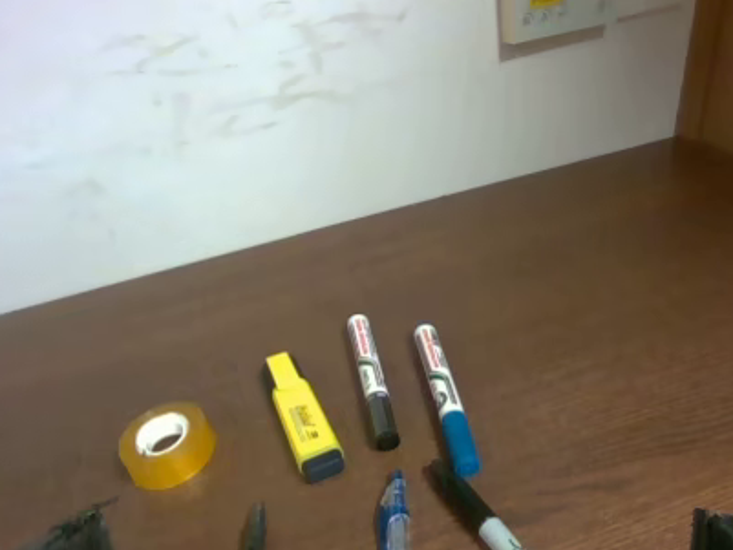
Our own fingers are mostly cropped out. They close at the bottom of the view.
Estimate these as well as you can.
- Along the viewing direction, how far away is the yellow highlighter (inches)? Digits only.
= 13.3
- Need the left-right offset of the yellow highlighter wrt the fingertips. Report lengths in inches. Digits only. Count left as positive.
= 2.2
